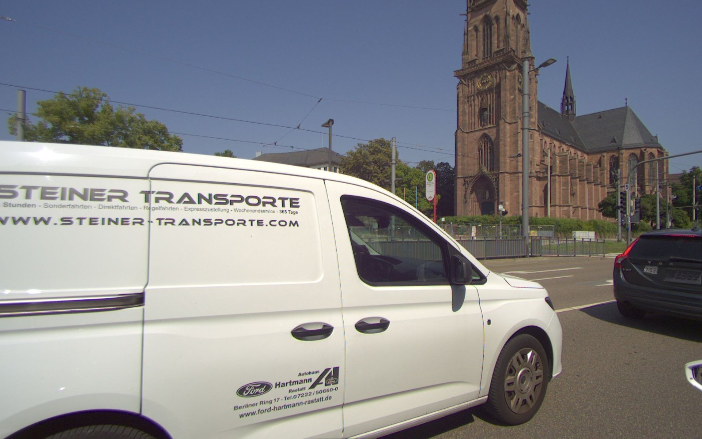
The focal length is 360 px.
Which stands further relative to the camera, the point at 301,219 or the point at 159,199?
the point at 301,219

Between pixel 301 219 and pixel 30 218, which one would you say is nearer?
pixel 30 218

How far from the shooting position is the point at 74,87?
1482 mm

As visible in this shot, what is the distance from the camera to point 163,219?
164cm

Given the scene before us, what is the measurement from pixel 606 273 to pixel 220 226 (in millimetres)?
6164

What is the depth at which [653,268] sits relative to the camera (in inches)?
207

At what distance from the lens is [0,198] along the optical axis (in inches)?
54.3

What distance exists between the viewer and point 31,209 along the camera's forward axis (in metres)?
1.41

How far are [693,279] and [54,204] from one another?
6.66 metres

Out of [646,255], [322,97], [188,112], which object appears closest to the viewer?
[188,112]

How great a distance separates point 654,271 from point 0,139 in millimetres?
7037

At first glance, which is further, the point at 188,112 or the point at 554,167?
the point at 554,167

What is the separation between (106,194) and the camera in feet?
5.04

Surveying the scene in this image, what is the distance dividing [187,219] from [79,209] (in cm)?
41

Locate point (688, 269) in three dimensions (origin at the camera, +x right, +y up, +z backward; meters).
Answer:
(4.56, -0.61, -4.90)

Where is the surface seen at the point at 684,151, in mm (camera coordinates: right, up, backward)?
(17667, 3633, -19239)

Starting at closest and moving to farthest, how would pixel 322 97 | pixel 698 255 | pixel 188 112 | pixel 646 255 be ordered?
pixel 188 112
pixel 322 97
pixel 698 255
pixel 646 255

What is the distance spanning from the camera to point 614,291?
5.50 m

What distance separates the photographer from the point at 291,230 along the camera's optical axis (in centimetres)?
188

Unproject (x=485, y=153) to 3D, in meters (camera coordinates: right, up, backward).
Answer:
(25.97, 13.05, -70.81)

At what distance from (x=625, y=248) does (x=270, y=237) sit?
5989mm

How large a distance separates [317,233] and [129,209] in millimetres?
874

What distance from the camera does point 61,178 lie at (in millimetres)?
1502
